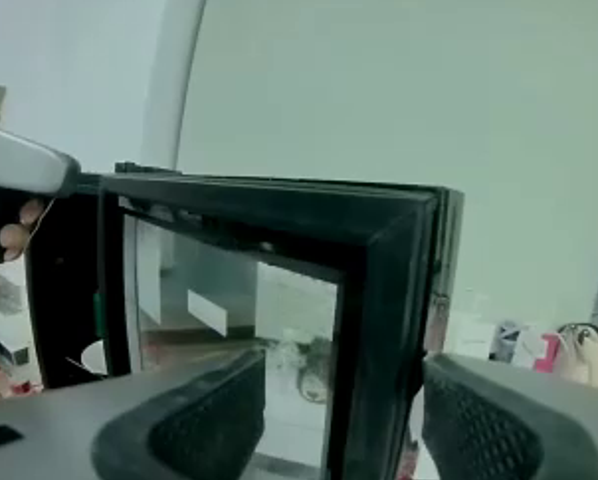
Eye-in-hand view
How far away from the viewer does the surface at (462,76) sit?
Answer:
82.3 cm
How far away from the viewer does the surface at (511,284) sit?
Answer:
91.4 cm
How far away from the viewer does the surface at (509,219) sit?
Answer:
87.5 cm
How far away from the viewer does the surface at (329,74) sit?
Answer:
93.7 cm
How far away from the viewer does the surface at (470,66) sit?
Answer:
80.8 cm
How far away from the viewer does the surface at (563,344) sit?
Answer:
73.6 cm
